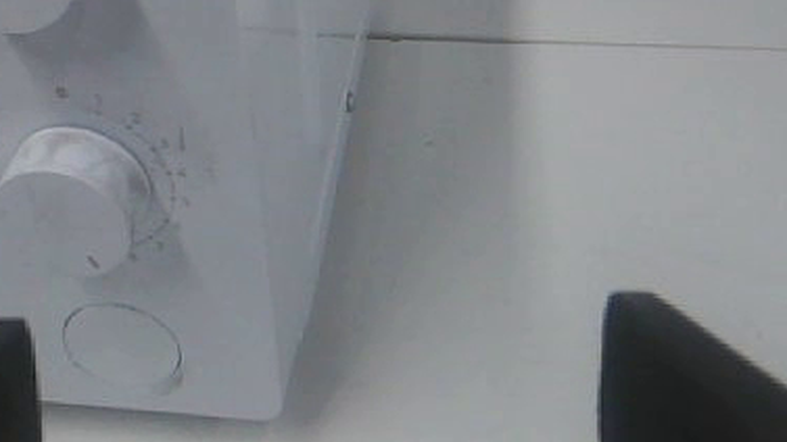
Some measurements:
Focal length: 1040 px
Q: Must the jaws be moved left so they line up with the round button?
A: No B: Yes
A: B
Q: Would the gripper still be short of the round button after advancing 30cm in the direction it points?
A: Yes B: No
A: B
